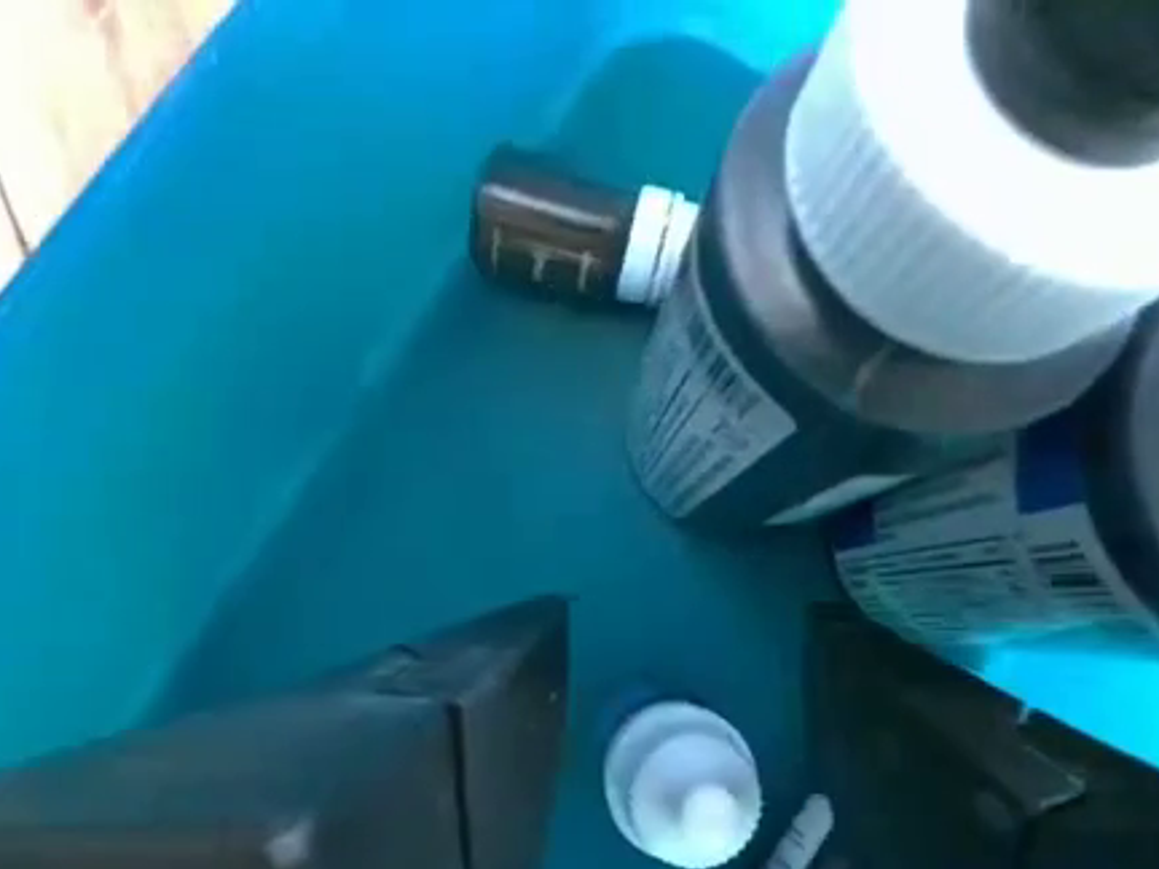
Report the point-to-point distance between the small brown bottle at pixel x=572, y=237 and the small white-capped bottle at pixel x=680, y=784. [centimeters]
About 7.7cm
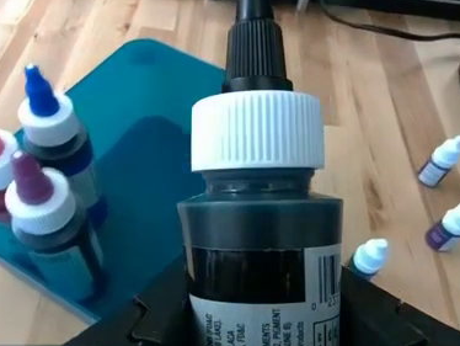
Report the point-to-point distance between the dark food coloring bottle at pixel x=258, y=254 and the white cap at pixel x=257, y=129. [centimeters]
About 2.2cm
